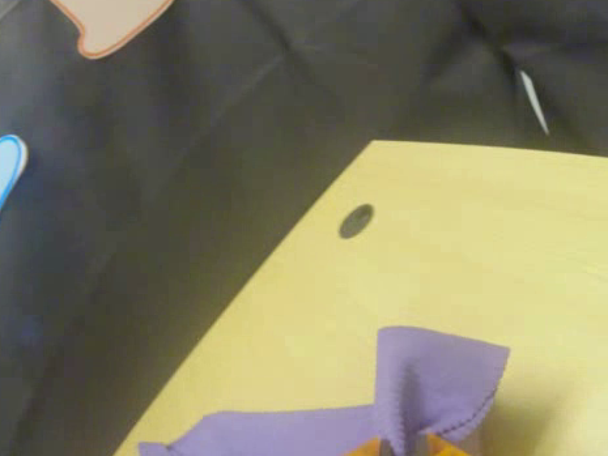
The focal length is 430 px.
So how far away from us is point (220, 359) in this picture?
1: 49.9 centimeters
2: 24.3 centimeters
1
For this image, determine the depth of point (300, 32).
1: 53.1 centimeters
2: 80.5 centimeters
1
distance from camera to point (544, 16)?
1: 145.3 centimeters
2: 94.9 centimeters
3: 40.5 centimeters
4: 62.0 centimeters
3
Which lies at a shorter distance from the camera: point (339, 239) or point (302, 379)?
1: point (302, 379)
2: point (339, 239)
1
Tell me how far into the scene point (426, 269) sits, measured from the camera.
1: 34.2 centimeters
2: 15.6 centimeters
1
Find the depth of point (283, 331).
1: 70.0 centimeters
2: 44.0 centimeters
2
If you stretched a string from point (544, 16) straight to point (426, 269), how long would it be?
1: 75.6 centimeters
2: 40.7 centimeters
2
